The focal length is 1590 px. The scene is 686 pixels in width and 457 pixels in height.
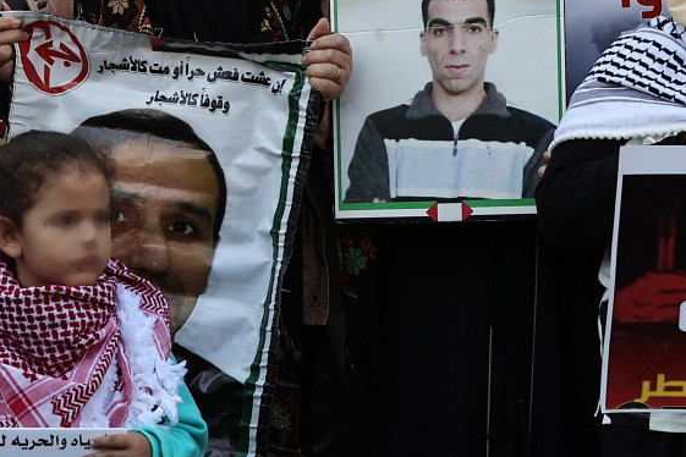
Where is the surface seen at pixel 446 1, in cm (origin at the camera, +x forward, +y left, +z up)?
(369, -24, 53)

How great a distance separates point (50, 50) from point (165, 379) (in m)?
0.95

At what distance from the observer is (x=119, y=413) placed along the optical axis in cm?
312

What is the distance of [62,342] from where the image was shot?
3.07 meters

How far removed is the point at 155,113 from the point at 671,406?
1.37 metres

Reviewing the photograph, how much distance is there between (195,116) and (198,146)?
7 centimetres

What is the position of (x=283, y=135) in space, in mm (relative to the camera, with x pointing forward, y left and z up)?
(3671, 138, 216)

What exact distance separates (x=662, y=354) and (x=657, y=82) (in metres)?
0.57

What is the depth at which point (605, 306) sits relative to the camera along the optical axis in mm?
3289

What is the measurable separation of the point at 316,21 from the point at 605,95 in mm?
899

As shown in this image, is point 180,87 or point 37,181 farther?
point 180,87

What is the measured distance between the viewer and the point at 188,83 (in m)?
3.68

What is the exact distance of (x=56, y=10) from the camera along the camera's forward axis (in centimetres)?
391

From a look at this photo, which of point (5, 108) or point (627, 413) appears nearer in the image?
point (627, 413)

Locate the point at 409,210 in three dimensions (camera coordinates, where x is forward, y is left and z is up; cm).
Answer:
(365, -15, 4)

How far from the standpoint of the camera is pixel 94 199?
122 inches

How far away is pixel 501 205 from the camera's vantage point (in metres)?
3.62

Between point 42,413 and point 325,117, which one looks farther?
point 325,117

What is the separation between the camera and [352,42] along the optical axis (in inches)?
146

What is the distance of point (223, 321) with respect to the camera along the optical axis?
362 centimetres

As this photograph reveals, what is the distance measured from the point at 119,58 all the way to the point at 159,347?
0.81 metres
